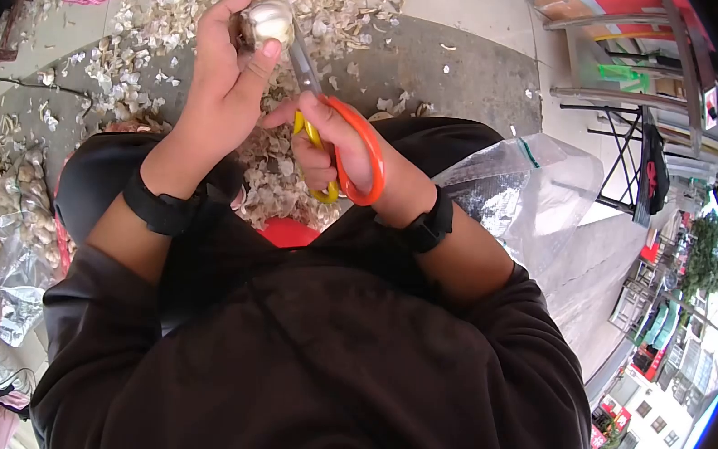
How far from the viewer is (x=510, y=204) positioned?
0.341m

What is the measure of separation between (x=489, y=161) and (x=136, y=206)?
370 millimetres

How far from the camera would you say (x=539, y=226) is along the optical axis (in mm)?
383

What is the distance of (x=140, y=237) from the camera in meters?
0.182

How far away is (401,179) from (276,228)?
1.665ft

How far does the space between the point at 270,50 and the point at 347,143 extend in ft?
0.316

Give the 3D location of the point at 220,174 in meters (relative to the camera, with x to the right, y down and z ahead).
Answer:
(-0.283, -0.105, 0.518)

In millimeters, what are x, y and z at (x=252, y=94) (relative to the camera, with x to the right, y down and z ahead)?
(-77, -98, 182)

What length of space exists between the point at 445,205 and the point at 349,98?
56.7 centimetres

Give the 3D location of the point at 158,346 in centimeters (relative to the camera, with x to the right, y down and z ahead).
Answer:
(-14.5, 9.2, 15.2)

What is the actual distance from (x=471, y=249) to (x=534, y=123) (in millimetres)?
1015

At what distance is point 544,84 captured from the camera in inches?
36.26

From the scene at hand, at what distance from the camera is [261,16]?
0.524 ft

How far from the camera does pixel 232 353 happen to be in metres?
0.163

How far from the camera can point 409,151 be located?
368 millimetres

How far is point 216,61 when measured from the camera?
152 mm

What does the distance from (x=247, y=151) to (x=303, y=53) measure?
0.514 m

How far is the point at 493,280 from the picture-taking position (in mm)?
295
